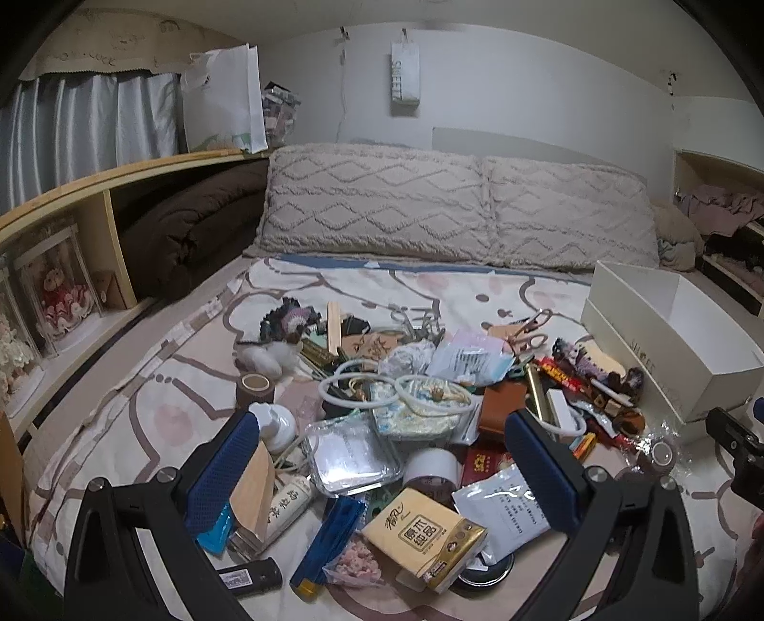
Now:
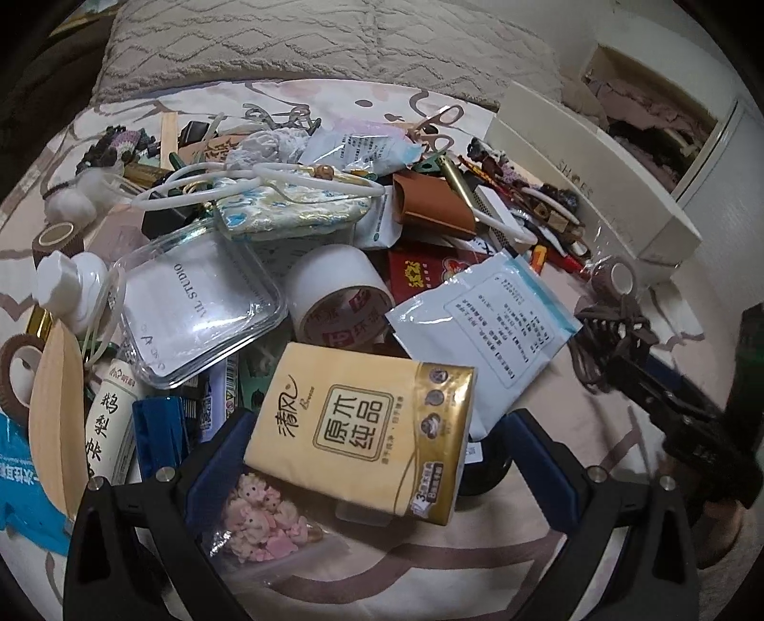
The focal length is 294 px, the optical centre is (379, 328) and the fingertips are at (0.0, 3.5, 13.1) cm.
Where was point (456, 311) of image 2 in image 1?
[493, 493]
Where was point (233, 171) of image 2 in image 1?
[382, 376]
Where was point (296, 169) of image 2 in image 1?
[422, 386]
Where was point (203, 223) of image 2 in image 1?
[362, 415]
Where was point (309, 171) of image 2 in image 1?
[429, 391]
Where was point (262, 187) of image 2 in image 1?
[399, 402]
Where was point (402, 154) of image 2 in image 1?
[494, 371]
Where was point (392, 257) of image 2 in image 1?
[470, 450]
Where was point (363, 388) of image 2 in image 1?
[432, 520]
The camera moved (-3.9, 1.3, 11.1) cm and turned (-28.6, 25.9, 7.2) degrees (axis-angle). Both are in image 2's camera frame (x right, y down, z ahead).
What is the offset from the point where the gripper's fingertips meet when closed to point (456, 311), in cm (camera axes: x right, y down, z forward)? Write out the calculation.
In image 1: (493, 493)
Lens distortion: too large to triangulate
Depth by eye: about 13.0 cm
Right of the camera = (x - centre x) * depth / focal length = (456 - 379) * 13.0 / 294 = 3.4 cm
Down from the camera = (y - centre y) * depth / focal length = (311 - 328) * 13.0 / 294 = -0.8 cm
From the fingertips = (right, down, depth) - fingertips = (3.4, -0.8, 13.0) - (0.0, 3.5, 13.1) = (3.4, -4.3, -0.1) cm
Between the fingers? no
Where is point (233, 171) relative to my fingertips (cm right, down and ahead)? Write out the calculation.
In image 1: (382, 376)
Lens distortion: too large to triangulate
Depth by eye: about 15.3 cm
Right of the camera: about -9.4 cm
Down from the camera: about -10.1 cm
From the fingertips = (right, down, depth) - fingertips = (-9.4, -10.1, 15.3) - (0.0, 3.5, 13.1) = (-9.4, -13.6, 2.2) cm
Between the fingers? no
